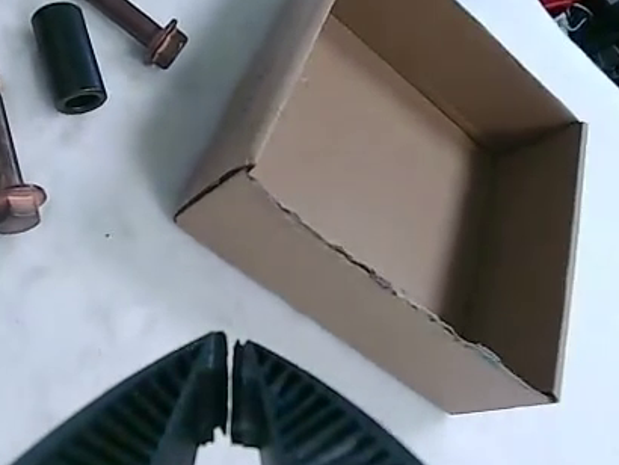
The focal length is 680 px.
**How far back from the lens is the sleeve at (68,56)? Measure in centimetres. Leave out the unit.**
21.6

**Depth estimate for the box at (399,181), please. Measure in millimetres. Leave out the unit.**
318

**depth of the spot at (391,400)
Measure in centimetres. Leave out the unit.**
27.8

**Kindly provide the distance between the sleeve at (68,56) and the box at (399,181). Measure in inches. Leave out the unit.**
6.3

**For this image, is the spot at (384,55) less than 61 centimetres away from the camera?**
yes

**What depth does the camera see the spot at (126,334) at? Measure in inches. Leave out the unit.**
8.5

